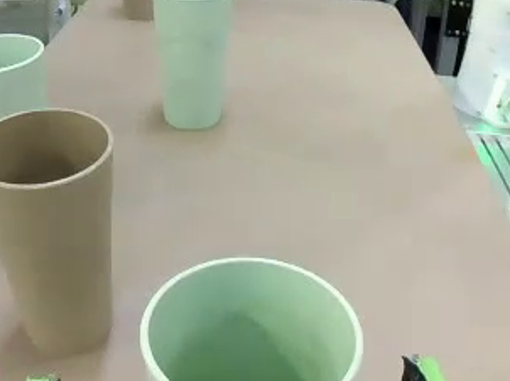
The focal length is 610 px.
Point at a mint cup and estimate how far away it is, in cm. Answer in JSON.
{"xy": [193, 7], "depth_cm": 59.8}
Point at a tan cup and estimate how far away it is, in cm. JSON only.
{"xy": [43, 162], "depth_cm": 39.9}
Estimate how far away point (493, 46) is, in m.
0.93
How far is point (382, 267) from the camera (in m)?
0.49
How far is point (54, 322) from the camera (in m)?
0.39
